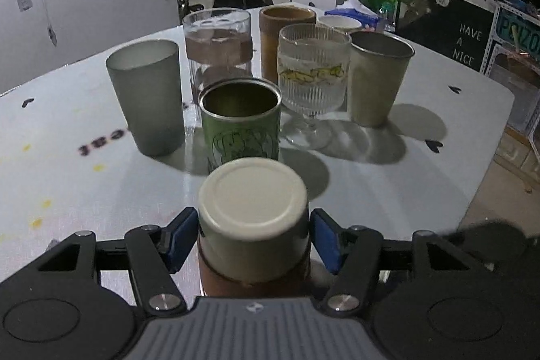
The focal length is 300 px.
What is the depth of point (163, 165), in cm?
30.5
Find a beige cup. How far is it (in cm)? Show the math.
Location: (253, 205)
Opposite edges: (200, 226), (308, 226)
Size in the image = 308 - 200 = 108 px
Real size ≈ 4.6 cm
Depth = focal length × real size / size in the image = 300 × 4.6 / 108 = 12.8 cm
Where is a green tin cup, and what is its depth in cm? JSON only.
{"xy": [246, 97], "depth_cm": 28.5}
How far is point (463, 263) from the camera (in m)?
0.07
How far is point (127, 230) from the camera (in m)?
0.24
